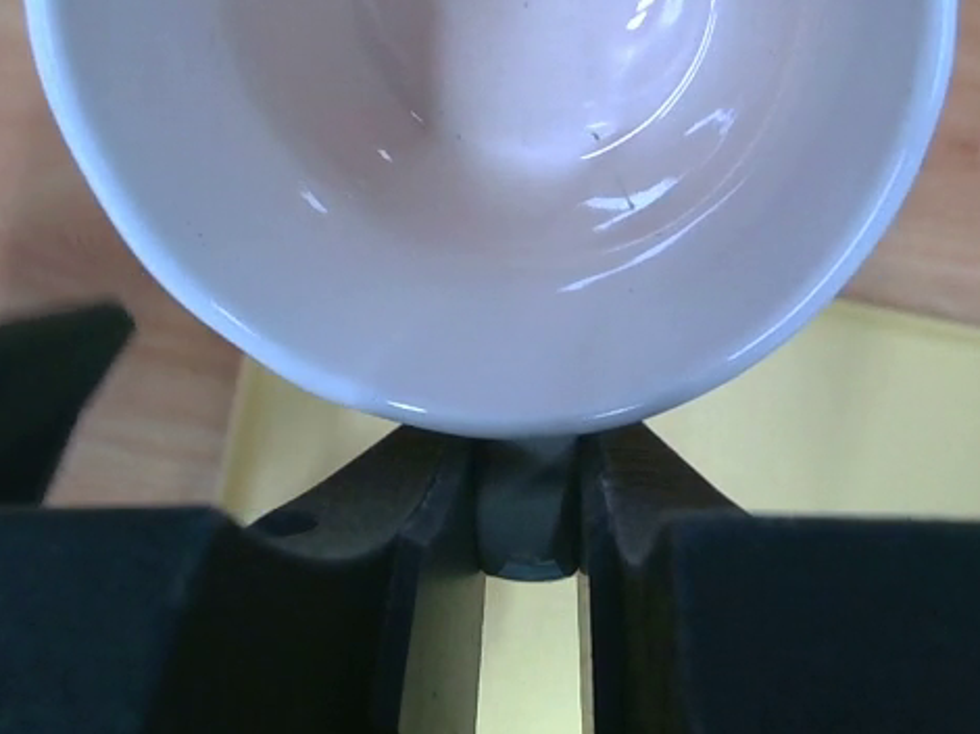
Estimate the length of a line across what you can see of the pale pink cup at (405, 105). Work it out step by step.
Physical size: about 8.8 cm
Edges: (53, 105), (939, 105)
Size in the image = 939 - 53 = 886 px
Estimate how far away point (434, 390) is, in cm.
9.4
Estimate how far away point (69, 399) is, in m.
0.190
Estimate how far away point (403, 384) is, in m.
0.093
